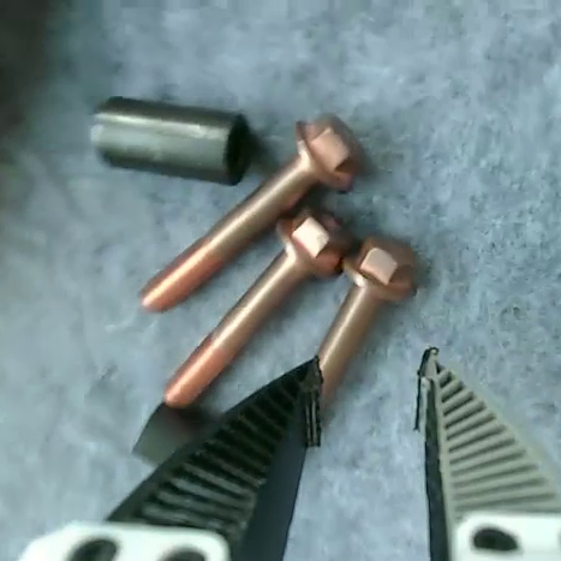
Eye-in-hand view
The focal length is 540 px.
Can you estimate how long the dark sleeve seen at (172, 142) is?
0.039 meters.
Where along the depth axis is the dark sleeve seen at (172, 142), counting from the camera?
0.134 meters.
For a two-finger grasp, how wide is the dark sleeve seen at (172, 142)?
0.017 meters.
